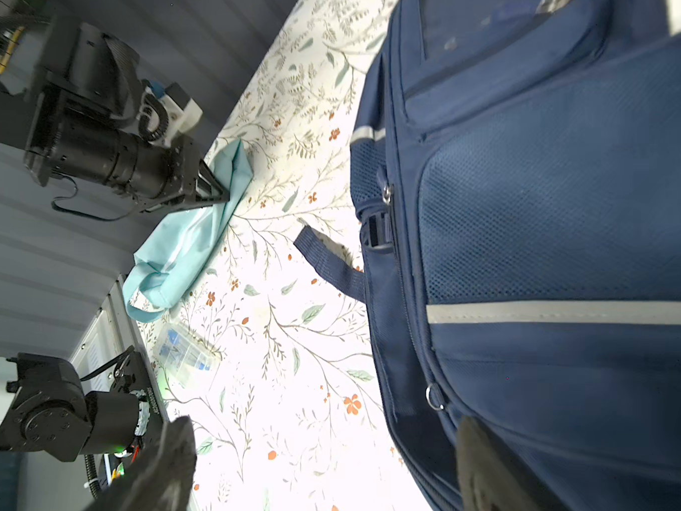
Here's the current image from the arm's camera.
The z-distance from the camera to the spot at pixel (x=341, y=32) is 47cm.
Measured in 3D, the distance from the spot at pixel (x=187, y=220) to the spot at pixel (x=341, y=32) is 33cm.
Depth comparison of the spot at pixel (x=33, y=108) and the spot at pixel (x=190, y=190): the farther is the spot at pixel (x=190, y=190).
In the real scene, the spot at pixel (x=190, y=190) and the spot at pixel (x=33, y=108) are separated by 14cm, point to point.
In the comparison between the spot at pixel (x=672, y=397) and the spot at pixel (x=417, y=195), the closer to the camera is the spot at pixel (x=672, y=397).
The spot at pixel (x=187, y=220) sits 48cm from the camera.
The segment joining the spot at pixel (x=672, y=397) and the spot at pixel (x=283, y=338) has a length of 28cm.
